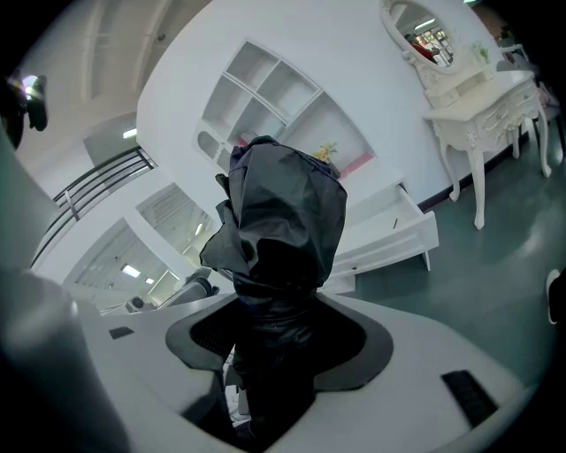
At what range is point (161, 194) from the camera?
1.711 m

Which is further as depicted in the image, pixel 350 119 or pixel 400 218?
pixel 350 119

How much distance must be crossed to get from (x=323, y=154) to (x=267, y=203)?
0.821 metres

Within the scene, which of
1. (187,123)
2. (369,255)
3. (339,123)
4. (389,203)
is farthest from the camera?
(187,123)

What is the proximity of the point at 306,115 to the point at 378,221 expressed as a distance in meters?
0.824

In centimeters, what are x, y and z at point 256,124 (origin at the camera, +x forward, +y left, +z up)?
(95.0, 22.0, 85.4)

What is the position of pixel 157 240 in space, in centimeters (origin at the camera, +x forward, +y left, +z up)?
(138.2, 163.3, -17.8)

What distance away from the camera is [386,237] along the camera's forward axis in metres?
0.343

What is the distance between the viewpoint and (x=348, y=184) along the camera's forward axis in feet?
2.426

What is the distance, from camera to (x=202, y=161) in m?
1.341

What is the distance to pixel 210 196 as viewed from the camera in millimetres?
1699

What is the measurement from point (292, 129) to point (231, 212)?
1.041 m

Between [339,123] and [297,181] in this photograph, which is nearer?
[297,181]

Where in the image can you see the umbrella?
[279,218]

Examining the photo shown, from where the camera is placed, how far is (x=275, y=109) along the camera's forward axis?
0.677 metres

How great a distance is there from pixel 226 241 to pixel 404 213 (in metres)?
0.642

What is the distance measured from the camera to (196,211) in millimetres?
3823

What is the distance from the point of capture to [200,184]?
1.605 m
